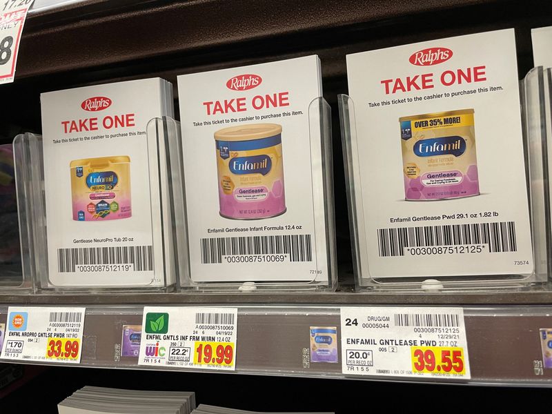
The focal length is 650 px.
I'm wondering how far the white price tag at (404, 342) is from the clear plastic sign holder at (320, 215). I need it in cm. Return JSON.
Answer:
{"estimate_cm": 10.1}
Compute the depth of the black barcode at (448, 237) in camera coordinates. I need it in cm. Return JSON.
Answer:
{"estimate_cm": 41.4}
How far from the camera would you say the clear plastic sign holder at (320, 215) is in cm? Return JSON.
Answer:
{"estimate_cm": 43.7}
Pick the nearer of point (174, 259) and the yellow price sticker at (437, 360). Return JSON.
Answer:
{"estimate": "yellow price sticker at (437, 360)"}
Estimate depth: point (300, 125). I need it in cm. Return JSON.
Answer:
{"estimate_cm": 44.0}
